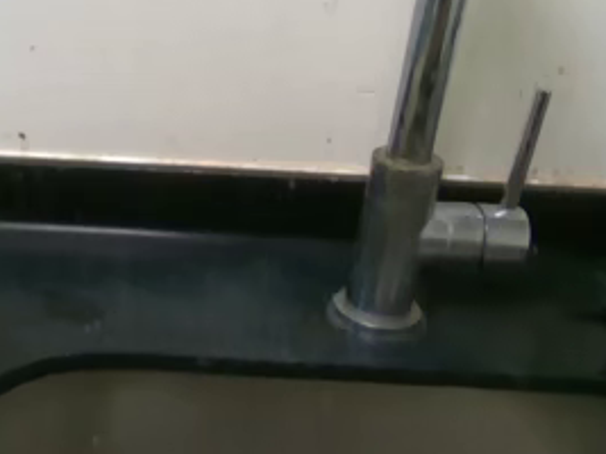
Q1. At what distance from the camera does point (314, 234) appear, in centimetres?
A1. 49.0 centimetres or so.

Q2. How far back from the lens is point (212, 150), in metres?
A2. Depth: 0.482 metres.

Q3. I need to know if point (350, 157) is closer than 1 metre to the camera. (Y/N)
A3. Y

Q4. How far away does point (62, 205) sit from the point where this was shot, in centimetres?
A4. About 46.0 centimetres from the camera.

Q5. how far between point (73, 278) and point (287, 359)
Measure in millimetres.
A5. They're about 132 millimetres apart.

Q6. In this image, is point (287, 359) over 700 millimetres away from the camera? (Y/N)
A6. N

